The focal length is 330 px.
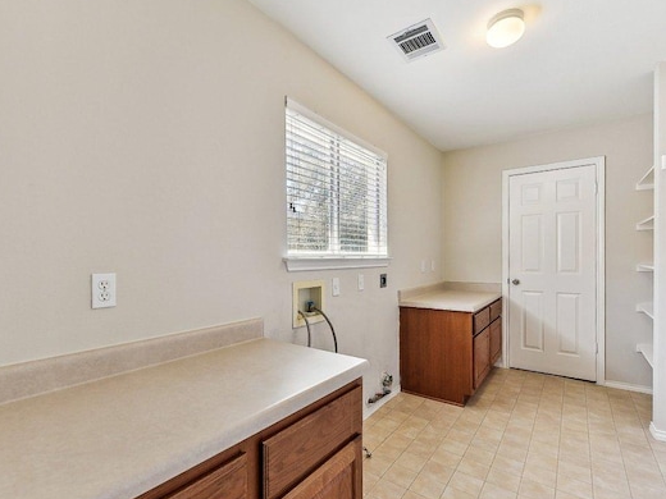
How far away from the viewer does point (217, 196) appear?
4.67ft

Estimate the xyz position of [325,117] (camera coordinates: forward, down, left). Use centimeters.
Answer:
(206, -81, 4)

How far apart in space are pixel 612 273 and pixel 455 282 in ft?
4.58

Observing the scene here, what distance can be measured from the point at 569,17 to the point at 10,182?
7.98 ft

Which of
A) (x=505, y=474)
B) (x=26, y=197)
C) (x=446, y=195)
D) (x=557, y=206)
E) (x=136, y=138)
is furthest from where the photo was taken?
(x=446, y=195)

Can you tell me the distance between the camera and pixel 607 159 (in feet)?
9.98

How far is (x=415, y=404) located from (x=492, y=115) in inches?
98.9

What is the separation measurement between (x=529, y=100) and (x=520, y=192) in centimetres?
106

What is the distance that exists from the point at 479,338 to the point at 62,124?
2.91 m

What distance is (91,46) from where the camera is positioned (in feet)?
3.50

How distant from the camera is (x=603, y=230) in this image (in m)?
3.04

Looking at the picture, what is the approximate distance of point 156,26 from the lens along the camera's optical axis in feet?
4.06

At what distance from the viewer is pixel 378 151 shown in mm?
2568

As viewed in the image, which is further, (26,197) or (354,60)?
(354,60)

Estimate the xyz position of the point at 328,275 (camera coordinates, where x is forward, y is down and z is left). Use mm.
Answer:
(2035, 163, 28)

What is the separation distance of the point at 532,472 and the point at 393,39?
2.51 meters

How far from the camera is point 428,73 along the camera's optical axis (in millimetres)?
2232

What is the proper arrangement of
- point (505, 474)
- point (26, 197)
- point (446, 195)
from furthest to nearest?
point (446, 195)
point (505, 474)
point (26, 197)

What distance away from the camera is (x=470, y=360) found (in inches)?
101

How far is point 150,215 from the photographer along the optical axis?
1200mm

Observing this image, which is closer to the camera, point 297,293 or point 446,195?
point 297,293

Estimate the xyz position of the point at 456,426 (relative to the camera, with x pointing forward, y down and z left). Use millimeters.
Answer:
(2299, 1235, -857)

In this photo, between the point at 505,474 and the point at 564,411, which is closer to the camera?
the point at 505,474
